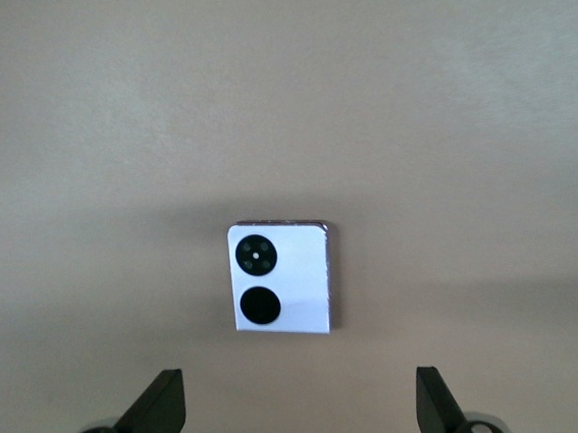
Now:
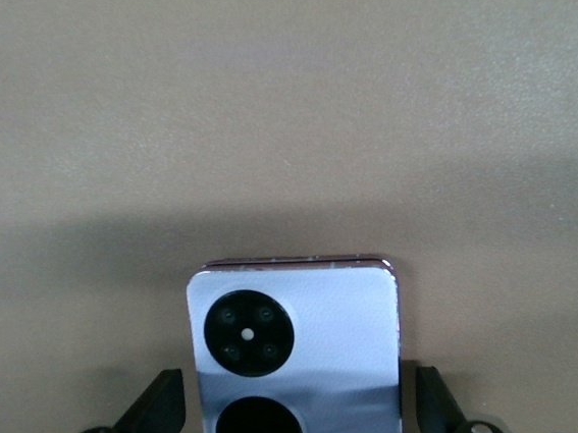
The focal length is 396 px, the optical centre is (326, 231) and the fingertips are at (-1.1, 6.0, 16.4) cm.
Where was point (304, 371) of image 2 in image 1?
[281, 275]
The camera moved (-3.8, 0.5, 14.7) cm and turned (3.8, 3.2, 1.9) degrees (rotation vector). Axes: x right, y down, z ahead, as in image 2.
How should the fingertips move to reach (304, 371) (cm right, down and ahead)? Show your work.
Same point in image 1: (281, 275)
Lens distortion: small
With the camera's turn undone = (281, 275) rotated by (-3.8, -3.2, -1.9) degrees = (260, 304)
Disparity in y = 304 - 371 = -67 px
Pixels from centre = 304 - 231 = 73 px
Depth = (focal length * move down - pixels from centre * move ahead) / disparity = (396 * 0.5 - 73 * 14.7) / (-67) = (198 - 1073.1) / (-67) = -875.1 / (-67) = 13.1 cm
Right of the camera = (x - centre x) * depth / focal length = (304 - 326) * 13.1 / 396 = -0.7 cm
Down from the camera = (y - centre y) * depth / focal length = (371 - 231) * 13.1 / 396 = 4.6 cm
Offset = (right, down, depth) - fingertips = (-0.7, 4.6, 13.1) - (-1.1, 6.0, 16.4) = (0.4, -1.4, -3.3) cm
Between the fingers? maybe
